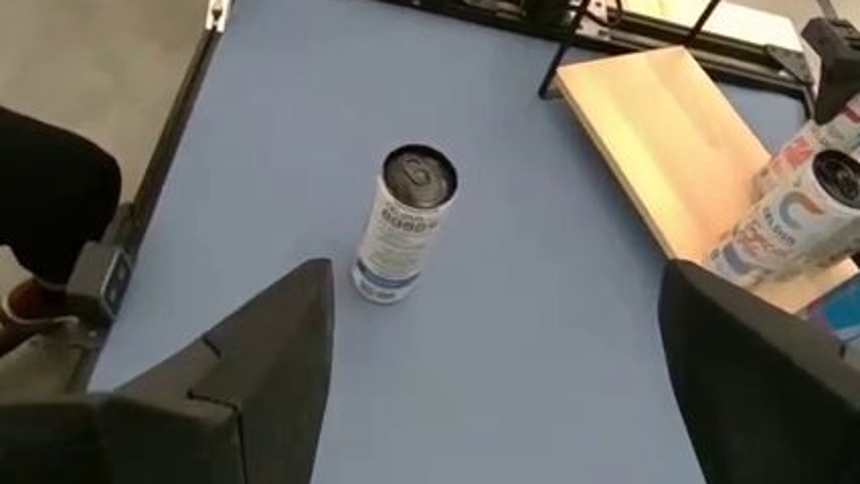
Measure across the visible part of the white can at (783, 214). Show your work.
Physical size ≈ 5.2 cm
Opposite edges: (769, 195), (810, 248)
Apparent size = √((810 − 769)² + (248 − 195)²) = 67 px
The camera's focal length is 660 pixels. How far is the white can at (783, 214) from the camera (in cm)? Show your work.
Depth = focal length × physical size ÷ apparent size = 660 × 5.2 ÷ 67 = 51.2 cm
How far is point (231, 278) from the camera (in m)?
0.537
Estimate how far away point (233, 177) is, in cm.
59.3
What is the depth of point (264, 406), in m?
0.070
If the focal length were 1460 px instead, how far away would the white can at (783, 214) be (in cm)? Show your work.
Depth = focal length × physical size ÷ apparent size = 1460 × 5.2 ÷ 67 = 113.3 cm
